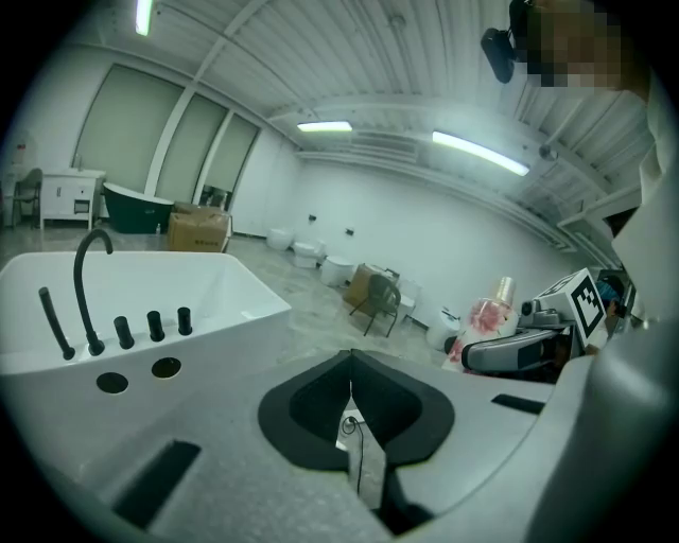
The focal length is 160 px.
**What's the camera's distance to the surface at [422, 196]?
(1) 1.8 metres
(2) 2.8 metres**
(2)

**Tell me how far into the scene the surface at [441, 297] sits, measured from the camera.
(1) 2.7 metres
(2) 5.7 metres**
(1)

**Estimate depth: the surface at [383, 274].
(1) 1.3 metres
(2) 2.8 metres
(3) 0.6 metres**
(2)

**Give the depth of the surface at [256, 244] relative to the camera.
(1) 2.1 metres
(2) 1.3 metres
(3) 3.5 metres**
(3)

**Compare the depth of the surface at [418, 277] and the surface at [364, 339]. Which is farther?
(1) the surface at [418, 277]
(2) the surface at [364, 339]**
(1)

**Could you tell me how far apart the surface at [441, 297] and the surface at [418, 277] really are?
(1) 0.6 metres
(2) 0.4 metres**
(1)

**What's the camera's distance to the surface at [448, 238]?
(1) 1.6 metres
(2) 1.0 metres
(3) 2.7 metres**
(3)

